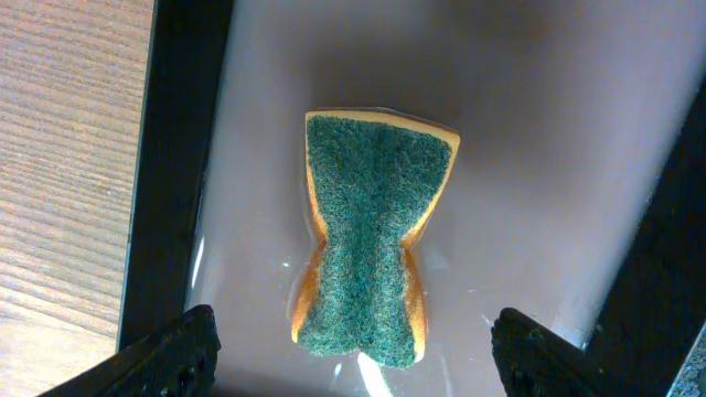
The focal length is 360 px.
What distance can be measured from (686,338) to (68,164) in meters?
0.251

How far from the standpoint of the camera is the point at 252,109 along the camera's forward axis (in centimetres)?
14.6

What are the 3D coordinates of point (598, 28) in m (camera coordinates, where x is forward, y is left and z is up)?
(0.131, -0.090, 0.064)

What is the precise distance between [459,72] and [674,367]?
0.127 meters

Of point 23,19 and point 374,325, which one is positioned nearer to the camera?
point 374,325

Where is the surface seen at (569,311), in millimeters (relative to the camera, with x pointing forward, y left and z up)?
(154, -93, -49)

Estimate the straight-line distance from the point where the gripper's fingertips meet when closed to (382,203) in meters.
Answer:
0.041

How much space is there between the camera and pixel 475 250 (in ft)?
0.498

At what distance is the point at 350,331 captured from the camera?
0.122 metres

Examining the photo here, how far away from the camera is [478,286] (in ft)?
0.509

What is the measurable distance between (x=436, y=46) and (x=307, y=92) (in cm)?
5.3

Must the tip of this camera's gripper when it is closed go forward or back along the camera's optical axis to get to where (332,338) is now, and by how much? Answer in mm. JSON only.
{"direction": "forward", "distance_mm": 27}

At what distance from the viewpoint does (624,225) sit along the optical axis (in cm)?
14.4

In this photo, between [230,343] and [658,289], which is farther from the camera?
[230,343]

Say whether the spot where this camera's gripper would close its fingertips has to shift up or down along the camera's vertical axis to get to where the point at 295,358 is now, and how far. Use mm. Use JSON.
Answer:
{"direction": "down", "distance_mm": 42}

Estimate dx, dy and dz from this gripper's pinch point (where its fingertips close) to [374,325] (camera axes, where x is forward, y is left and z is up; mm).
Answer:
(26, -7, -9)

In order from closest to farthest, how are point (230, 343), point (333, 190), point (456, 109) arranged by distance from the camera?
point (333, 190) → point (456, 109) → point (230, 343)

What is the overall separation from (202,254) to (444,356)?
119mm

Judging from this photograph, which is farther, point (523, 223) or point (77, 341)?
point (77, 341)

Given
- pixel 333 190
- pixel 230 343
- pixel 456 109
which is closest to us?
pixel 333 190

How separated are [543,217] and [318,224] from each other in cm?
9.3

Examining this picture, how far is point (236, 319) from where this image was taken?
166 millimetres

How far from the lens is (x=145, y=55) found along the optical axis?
147 millimetres

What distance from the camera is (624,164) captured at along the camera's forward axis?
0.140 meters

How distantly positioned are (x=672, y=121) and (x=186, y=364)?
182mm

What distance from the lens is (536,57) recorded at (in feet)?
0.441

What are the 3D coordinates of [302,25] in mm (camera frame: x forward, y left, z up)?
(138, 20, 67)
